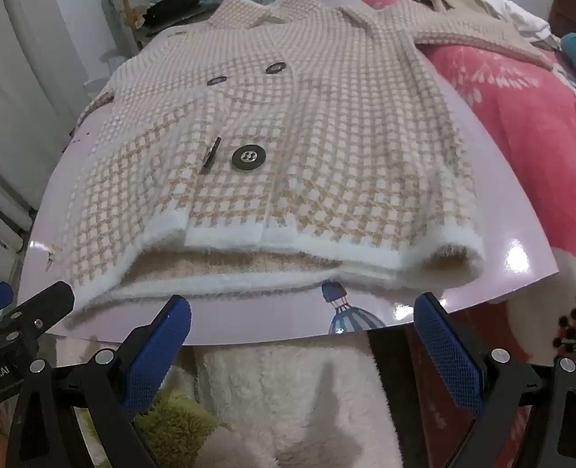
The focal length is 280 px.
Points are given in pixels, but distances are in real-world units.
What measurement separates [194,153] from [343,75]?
0.633ft

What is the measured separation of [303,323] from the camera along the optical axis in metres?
0.148

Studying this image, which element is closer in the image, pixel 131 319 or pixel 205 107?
pixel 131 319

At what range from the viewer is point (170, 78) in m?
0.317

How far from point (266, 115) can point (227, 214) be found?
0.369 ft

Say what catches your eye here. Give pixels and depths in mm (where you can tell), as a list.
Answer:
- glossy lilac board (468, 290): 145 mm
- fuzzy beige-and-white checked coat (279, 152): 199 mm
- pink flowered blanket (566, 205)

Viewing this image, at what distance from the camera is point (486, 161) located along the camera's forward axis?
0.196m

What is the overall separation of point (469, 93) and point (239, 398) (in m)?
0.379

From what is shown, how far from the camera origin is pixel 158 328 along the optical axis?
0.088 m

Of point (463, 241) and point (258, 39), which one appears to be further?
point (258, 39)

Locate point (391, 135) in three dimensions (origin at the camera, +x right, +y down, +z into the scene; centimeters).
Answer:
(8.2, -7.9, 20.2)

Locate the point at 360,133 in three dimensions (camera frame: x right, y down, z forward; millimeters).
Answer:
(60, -84, 215)

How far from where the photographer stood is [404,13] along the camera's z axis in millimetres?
330

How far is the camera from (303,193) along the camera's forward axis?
175 mm

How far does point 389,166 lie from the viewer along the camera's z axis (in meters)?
0.191

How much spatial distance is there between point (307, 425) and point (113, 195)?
0.211 metres

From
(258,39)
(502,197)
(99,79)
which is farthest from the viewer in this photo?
(99,79)

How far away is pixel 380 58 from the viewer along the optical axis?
0.275 m
